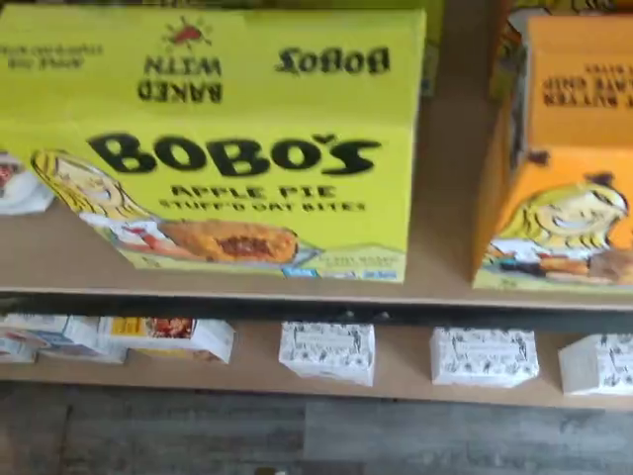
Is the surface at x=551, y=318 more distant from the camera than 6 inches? Yes
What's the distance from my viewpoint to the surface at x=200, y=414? 41.3 inches
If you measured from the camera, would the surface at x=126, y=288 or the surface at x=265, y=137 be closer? The surface at x=265, y=137
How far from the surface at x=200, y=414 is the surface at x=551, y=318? 32.3 inches
